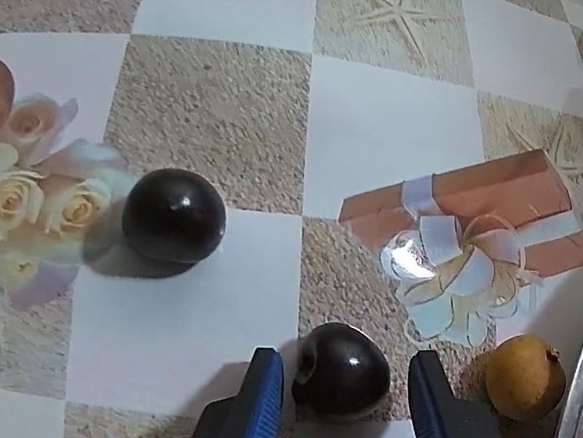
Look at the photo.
- After a quarter turn counterclockwise, is the small brown fruit near <525, 377> below or above the dark plum?
- Above
- If motion from the small brown fruit near <525, 377>'s position to the dark plum's position continued one more equal step, would it end up to the left or right of the dark plum?
- Left
